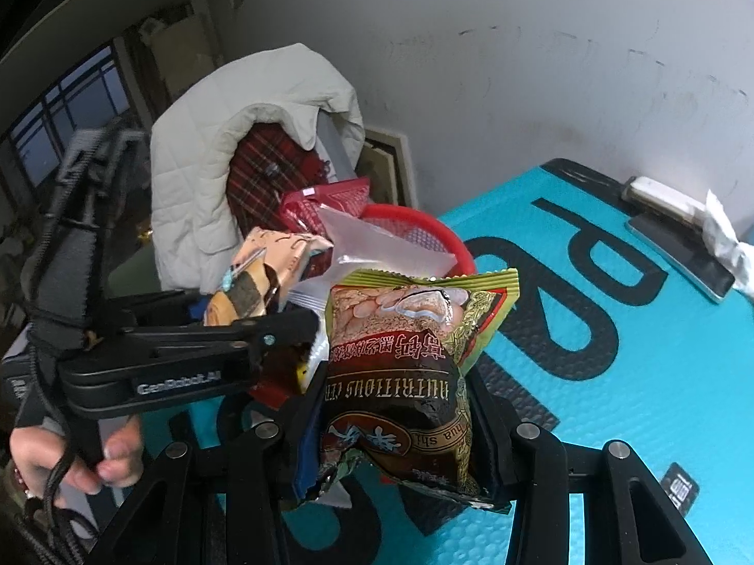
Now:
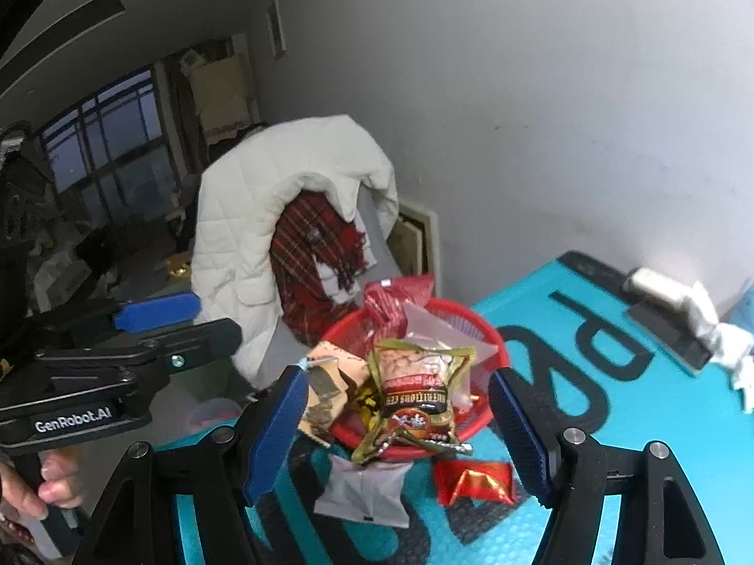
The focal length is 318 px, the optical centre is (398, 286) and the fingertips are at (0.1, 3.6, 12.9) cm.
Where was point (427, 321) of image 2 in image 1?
[358, 231]
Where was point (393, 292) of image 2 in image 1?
[319, 201]
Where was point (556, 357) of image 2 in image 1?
[545, 275]
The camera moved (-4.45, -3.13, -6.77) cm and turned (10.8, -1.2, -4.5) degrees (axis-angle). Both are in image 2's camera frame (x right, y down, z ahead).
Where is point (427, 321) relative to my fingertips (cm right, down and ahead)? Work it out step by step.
In image 1: (358, 231)
Lens distortion: small
Without the rotation = (358, 231) rotated by (-10.8, 1.2, 4.5) degrees = (367, 289)
Disparity in x = 367 - 427 = -60 px
Pixels from centre = 367 - 398 = -31 px
Depth = (focal length * move right - pixels from centre * move ahead) / disparity = (318 * (-4.45) - (-31) * (-6.77)) / (-60) = (-1415.1 - 209.87) / (-60) = -1624.97 / (-60) = 27.1 cm
Right of the camera = (x - centre x) * depth / focal length = (427 - 398) * 27.1 / 318 = 2.5 cm
Down from the camera = (y - centre y) * depth / focal length = (321 - 286) * 27.1 / 318 = 3.0 cm
Offset = (right, down, depth) - fingertips = (2.5, 3.0, 27.1) - (0.1, 3.6, 12.9) = (2.4, -0.6, 14.2) cm
Between the fingers? no
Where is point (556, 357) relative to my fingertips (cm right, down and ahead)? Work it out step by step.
In image 1: (545, 275)
Lens distortion: too large to triangulate
Estimated depth ≈ 31.7 cm
Right of the camera ≈ 17.6 cm
Down from the camera ≈ 7.9 cm
Offset = (right, down, depth) - fingertips = (17.6, 7.9, 31.7) - (0.1, 3.6, 12.9) = (17.5, 4.3, 18.8) cm
Between the fingers? no
